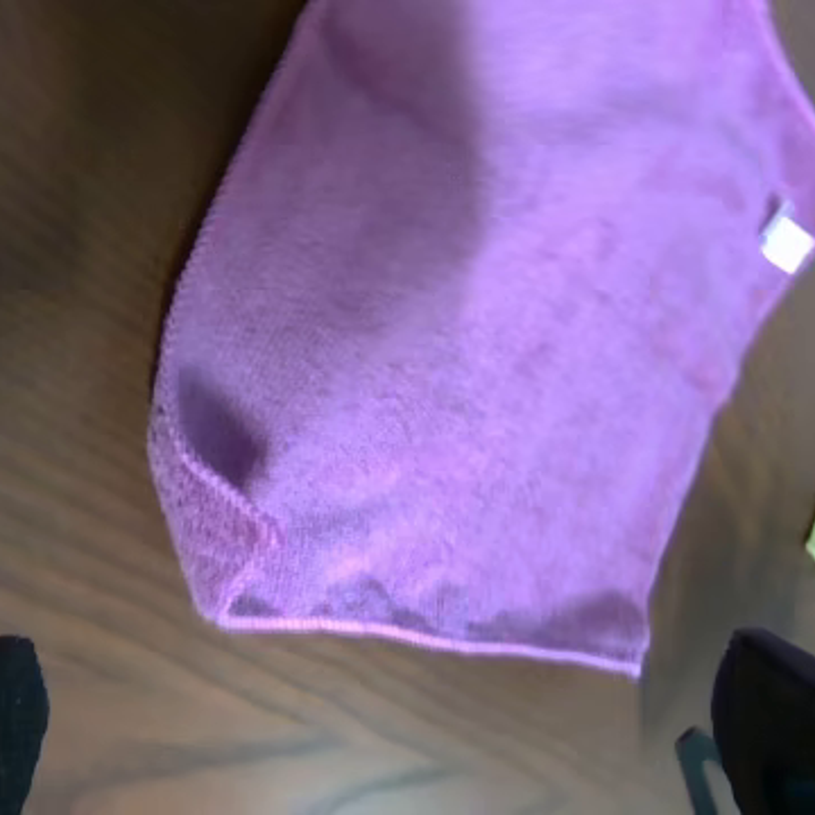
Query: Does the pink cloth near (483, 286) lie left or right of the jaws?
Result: right
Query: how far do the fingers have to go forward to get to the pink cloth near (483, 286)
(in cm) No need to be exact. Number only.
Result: 17
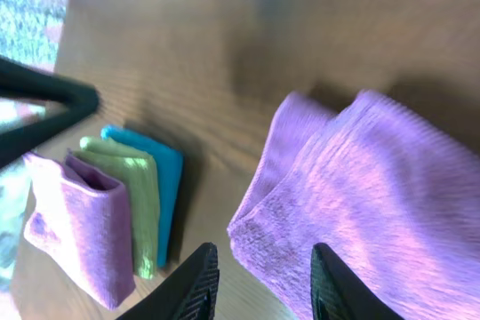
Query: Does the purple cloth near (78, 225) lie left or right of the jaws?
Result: left
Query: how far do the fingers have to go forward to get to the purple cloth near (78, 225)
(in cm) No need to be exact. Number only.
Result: 12
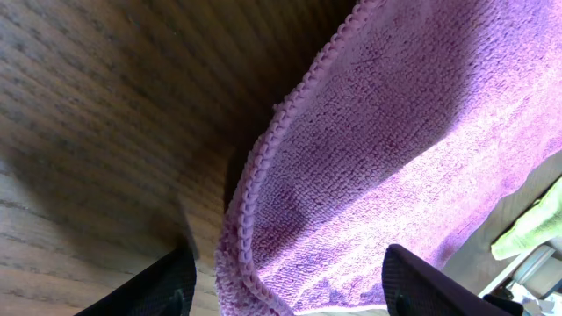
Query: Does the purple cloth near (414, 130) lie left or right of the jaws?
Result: right
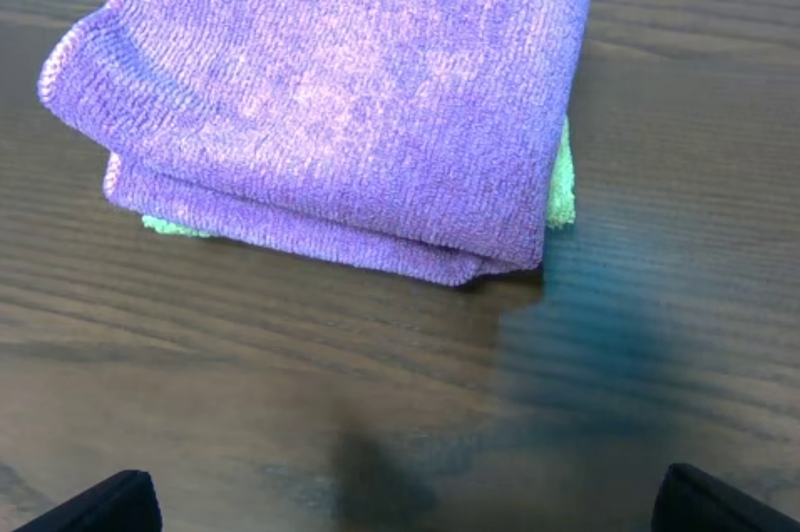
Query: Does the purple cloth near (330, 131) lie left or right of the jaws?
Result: left
